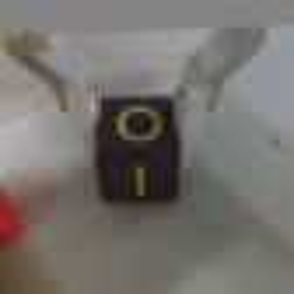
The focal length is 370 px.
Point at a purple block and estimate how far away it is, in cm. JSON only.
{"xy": [138, 155], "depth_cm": 15.6}
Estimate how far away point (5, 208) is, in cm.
14.3
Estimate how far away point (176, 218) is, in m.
0.170
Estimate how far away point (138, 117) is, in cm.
16.5
